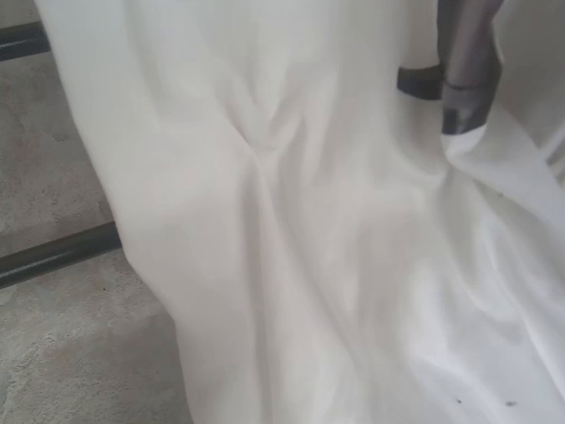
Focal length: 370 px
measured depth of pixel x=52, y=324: 230 mm
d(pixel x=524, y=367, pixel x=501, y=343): 16 mm
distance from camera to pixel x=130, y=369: 239 mm
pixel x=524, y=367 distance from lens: 190 mm
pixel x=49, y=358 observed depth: 223 mm
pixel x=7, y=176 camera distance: 250 mm
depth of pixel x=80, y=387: 224 mm
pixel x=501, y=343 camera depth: 189 mm
